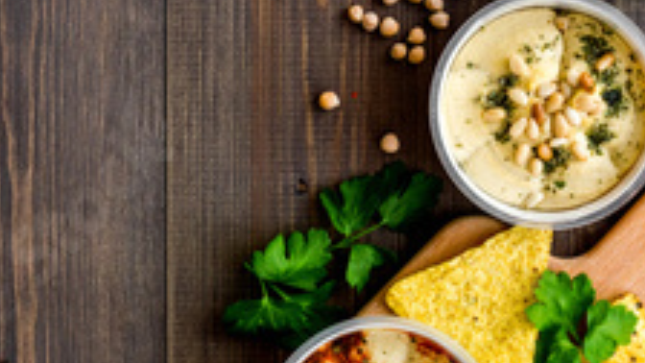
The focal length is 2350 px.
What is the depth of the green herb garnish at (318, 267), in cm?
101.2
